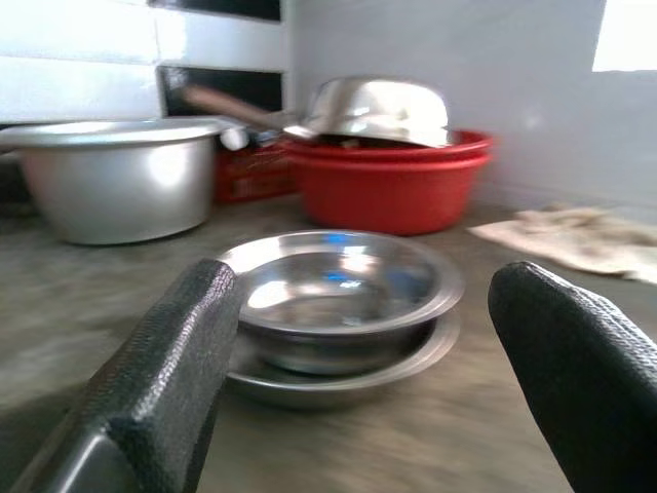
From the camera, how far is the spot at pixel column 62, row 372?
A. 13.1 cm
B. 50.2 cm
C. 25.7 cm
C.

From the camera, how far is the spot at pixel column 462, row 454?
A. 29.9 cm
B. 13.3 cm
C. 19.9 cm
C.

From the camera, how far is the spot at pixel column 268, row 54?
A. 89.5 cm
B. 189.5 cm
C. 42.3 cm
A.

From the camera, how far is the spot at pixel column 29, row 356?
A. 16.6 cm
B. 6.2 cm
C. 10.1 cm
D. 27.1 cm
D.

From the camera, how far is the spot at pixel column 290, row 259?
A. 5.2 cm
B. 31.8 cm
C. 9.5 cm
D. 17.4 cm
B.

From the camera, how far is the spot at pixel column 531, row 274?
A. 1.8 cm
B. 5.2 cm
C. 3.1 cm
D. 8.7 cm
D.

